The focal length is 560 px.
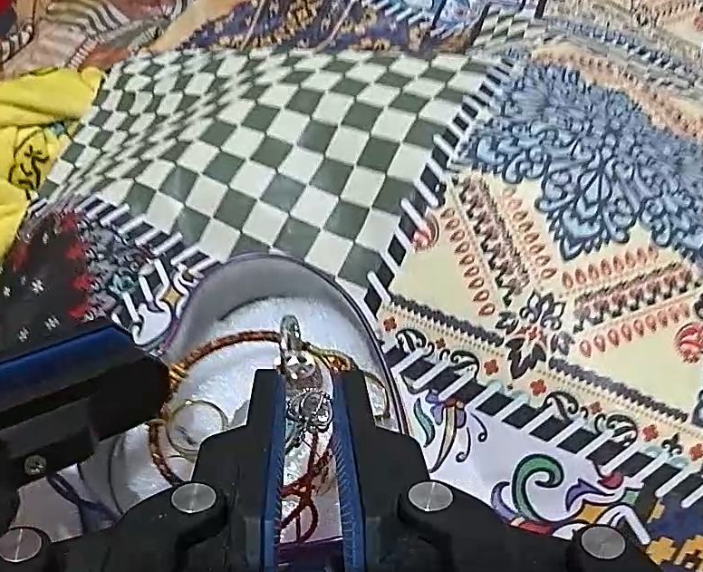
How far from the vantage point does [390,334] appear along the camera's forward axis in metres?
0.198

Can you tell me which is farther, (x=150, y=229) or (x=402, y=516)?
(x=150, y=229)

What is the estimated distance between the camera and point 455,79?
24.0 cm

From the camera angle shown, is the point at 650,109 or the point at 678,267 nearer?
the point at 678,267

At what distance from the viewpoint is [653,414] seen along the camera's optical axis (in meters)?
0.153

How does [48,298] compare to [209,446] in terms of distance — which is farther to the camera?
[48,298]

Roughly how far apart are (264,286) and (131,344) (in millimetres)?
62

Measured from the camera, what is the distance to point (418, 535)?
7.7 centimetres

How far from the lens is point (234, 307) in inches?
6.99

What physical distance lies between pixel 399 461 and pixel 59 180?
297mm

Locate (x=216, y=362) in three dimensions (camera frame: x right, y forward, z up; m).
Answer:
(-0.042, 0.170, -0.024)

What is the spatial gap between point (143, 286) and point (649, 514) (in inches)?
8.06

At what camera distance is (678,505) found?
0.470ft

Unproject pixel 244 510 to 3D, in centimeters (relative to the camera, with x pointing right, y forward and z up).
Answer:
(-1.6, 7.9, -3.4)

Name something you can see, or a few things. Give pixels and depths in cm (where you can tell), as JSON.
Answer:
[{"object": "case", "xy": [263, 284], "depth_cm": 18.1}, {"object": "silver charm", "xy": [294, 347], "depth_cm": 17.0}, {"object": "braided bracelet", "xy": [226, 349]}]

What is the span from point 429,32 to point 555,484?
360 millimetres

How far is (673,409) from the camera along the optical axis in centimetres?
15.2

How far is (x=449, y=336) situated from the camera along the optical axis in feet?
0.621
